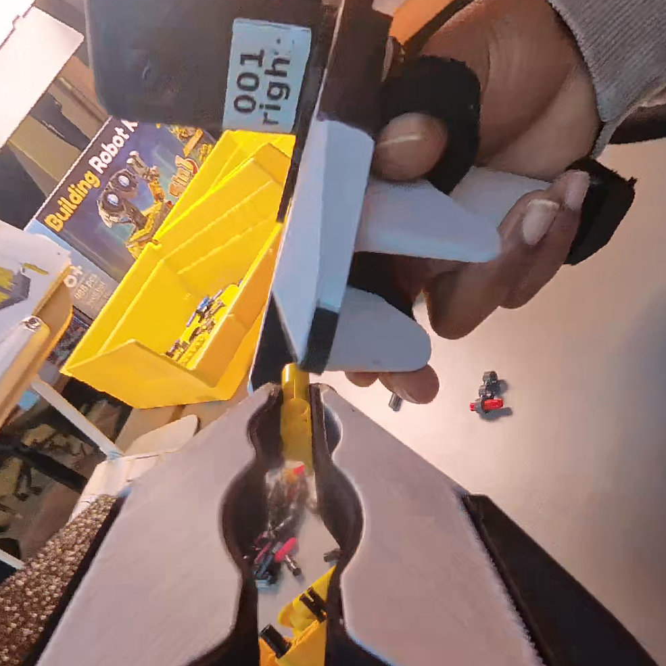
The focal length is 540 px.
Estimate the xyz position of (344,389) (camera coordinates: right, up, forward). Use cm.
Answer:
(0.7, -4.2, 36.8)

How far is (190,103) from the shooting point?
9.24 inches

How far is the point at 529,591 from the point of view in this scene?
0.074 m

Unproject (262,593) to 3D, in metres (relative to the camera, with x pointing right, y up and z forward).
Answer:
(-0.040, -0.149, 0.283)

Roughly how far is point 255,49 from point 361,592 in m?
0.213

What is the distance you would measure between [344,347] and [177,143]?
0.700 meters

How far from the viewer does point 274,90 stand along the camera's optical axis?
0.242 m

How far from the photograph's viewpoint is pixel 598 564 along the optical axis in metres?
0.177

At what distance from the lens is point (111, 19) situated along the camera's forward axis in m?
0.211

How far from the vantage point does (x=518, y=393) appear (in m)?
0.257

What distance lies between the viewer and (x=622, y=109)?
0.766 feet

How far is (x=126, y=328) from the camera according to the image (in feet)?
2.309
